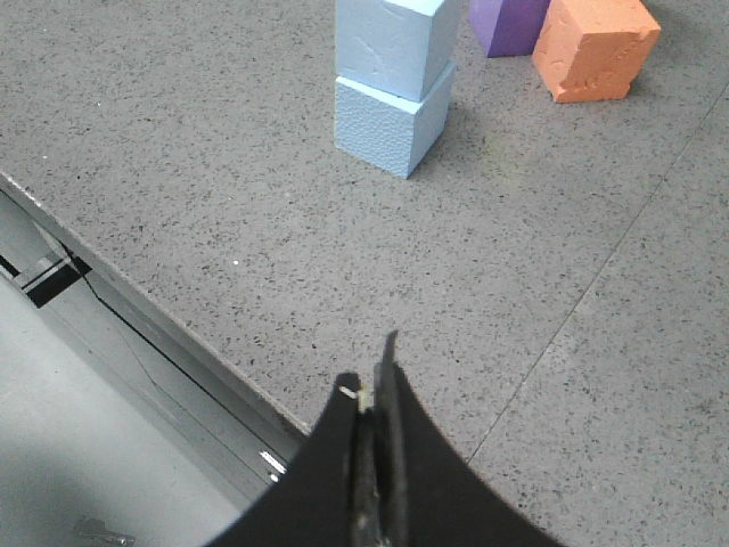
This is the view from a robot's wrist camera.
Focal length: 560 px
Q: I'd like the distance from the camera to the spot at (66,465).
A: 1.047 m.
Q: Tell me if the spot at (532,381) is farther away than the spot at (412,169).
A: Nope.
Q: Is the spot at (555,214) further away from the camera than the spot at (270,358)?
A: Yep.
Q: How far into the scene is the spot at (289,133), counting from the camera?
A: 0.417 m.
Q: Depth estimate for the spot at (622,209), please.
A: 0.390 m.
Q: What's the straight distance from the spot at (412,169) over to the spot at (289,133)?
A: 0.096 m.
